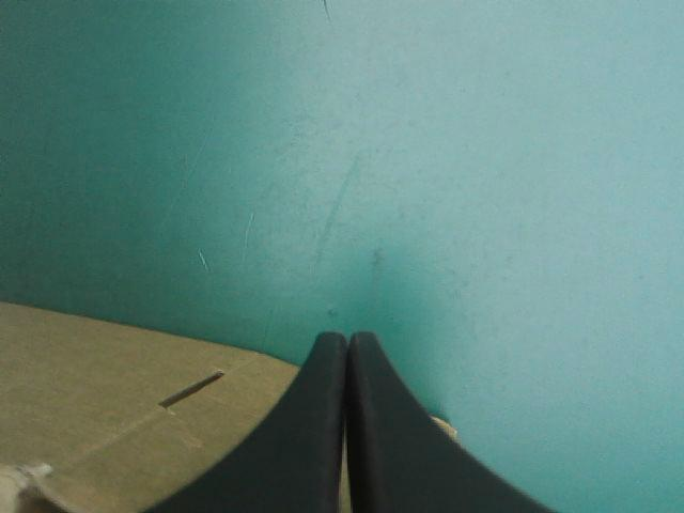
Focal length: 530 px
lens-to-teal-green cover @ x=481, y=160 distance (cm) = 28
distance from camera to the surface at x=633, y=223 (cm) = 27
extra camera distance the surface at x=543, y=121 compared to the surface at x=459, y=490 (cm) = 21
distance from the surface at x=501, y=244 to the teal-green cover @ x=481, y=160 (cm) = 4
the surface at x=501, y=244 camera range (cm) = 27
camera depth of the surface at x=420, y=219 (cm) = 28
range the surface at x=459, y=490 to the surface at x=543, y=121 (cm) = 25
